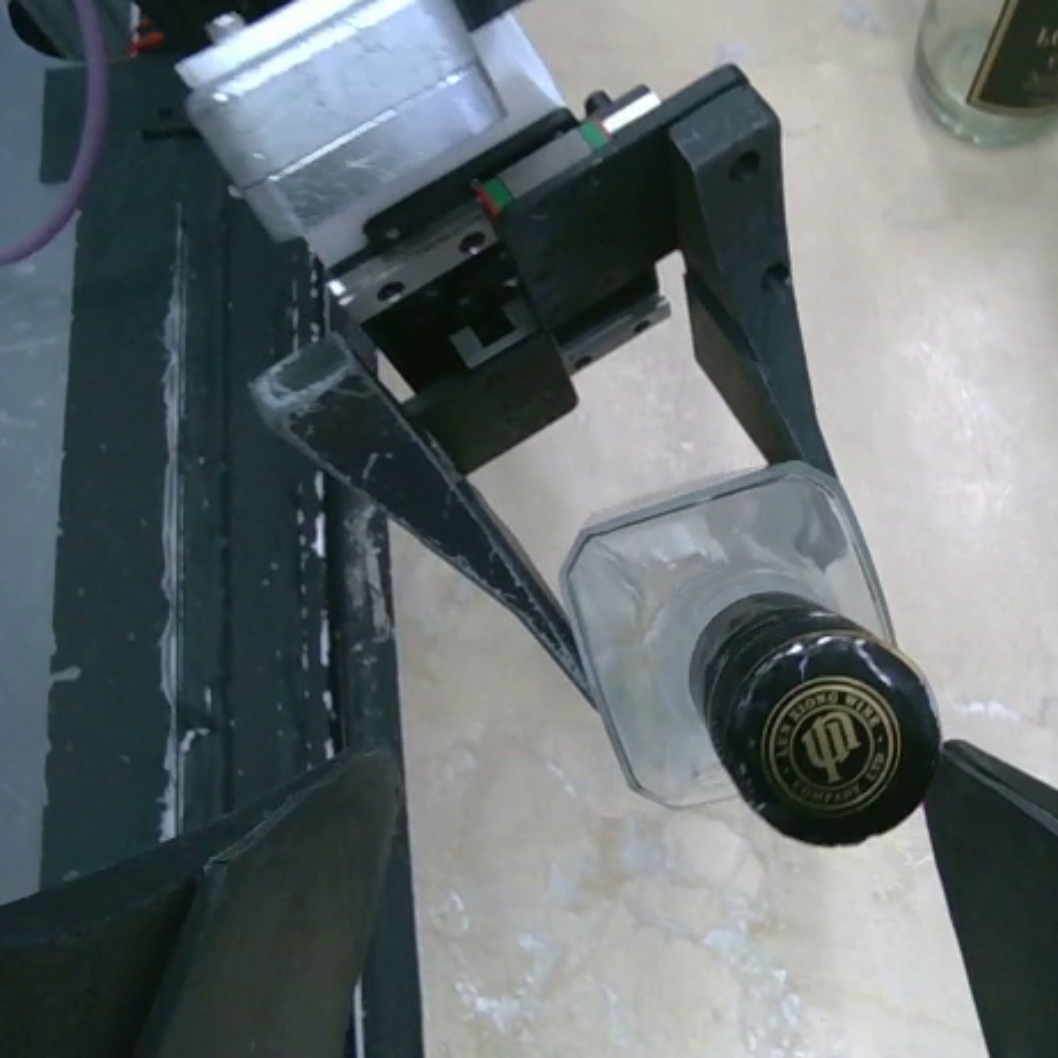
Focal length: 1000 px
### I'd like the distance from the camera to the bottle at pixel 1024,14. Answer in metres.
0.391 m.

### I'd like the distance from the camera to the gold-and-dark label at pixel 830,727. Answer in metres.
0.130 m.

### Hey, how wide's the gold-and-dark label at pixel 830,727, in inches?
0.7 in.

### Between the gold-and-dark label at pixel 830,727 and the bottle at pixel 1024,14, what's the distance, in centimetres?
36.6 cm.

